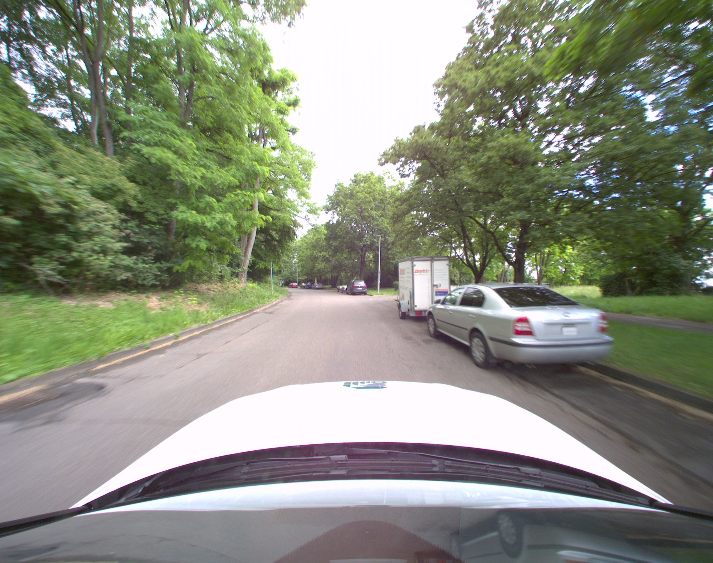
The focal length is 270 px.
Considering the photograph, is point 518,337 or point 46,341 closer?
point 518,337

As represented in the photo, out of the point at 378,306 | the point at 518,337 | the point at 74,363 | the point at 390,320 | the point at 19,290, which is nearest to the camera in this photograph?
the point at 518,337

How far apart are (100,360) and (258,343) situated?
2.83 m

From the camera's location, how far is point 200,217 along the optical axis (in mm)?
9204

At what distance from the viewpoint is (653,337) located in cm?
562

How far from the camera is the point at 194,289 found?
1224 cm

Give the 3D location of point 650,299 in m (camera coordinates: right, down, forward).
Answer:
(15.83, 0.98, 14.04)

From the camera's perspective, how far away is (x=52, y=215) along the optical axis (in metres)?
6.41

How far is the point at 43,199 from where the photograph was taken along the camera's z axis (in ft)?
17.9

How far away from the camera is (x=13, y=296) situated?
242 inches

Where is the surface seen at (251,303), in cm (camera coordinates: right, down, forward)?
(-531, 112, 1370)

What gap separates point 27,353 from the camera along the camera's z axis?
4.45m

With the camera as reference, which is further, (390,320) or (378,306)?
(378,306)

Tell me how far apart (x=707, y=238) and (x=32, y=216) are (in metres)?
32.4

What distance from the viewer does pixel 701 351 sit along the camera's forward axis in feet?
15.1

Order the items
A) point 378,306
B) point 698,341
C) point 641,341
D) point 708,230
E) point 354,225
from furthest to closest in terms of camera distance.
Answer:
point 354,225, point 708,230, point 378,306, point 698,341, point 641,341

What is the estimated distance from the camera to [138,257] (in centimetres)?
967

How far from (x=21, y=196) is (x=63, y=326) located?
2693 millimetres

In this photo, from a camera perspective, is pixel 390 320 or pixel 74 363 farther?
pixel 390 320

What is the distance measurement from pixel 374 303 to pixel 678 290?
756 inches

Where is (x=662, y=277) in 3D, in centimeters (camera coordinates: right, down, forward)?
(1971, -24, 1676)

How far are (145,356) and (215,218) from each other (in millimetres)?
5573

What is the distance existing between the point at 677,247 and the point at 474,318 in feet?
72.2
